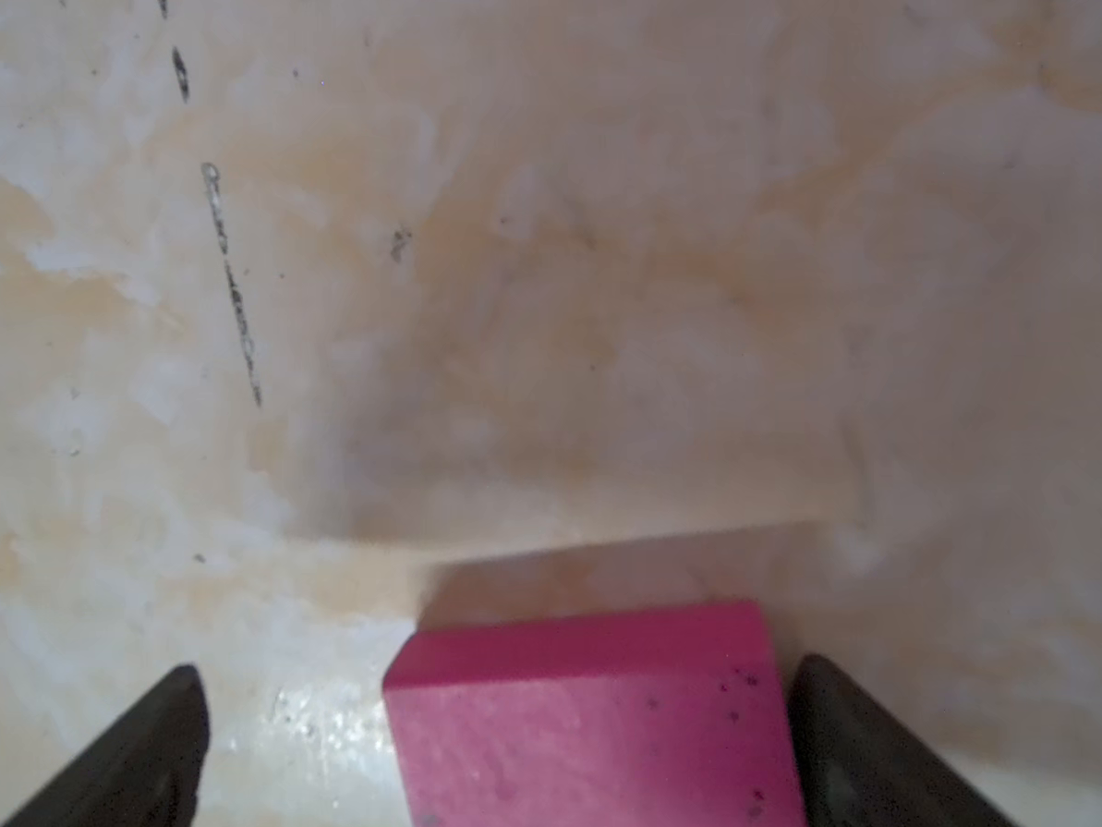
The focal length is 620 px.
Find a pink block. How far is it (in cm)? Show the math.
Location: (599, 731)
Opposite edges: (399, 761), (786, 723)
Size in pixels = √((786 − 399)² + (761 − 723)²) = 389 px
Physical size ≈ 5.9 cm
Distance = focal length × physical size ÷ size in pixels = 620 × 5.9 ÷ 389 = 9.4 cm
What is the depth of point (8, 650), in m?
0.143
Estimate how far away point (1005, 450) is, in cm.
8.6
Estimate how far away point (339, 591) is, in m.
0.117
